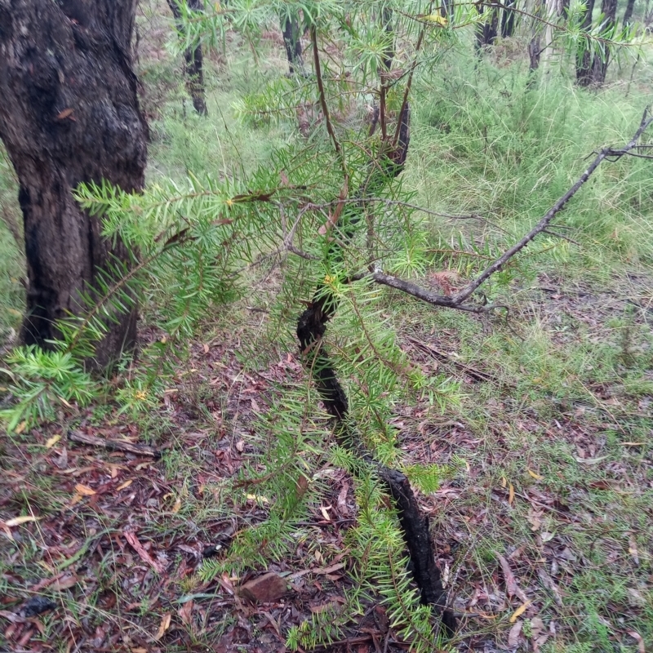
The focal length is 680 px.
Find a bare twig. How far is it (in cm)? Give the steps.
Location: (326, 108)
Edge pixels: (312, 26), (344, 194)
Size in the image = √((344 − 312)² + (194 − 26)²) = 171 px
Real size ≈ 38.1 cm
Depth = focal length × real size / size in the image = 680 × 38.1 / 171 = 151.5 cm
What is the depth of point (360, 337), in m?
1.411
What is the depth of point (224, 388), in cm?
317.6
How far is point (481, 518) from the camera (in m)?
2.726
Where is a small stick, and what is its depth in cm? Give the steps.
Location: (113, 445)
Edge pixels: (68, 435), (160, 454)
Size in the image = √((160 − 68)² + (454 − 435)²) = 94 px
Real size ≈ 38.8 cm
Depth = focal length × real size / size in the image = 680 × 38.8 / 94 = 280.7 cm
